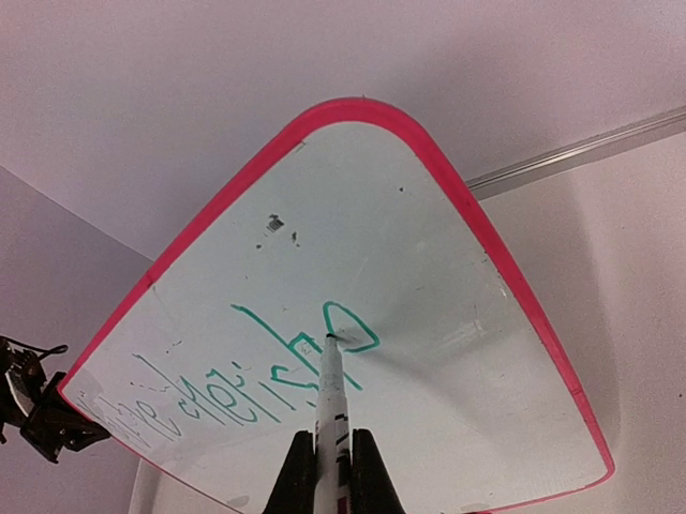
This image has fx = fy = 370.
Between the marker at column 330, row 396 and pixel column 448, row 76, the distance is 15 inches.
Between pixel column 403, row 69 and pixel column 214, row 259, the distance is 14 inches.
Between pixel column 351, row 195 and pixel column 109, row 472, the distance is 37 inches.
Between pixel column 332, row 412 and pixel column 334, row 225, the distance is 2 inches.
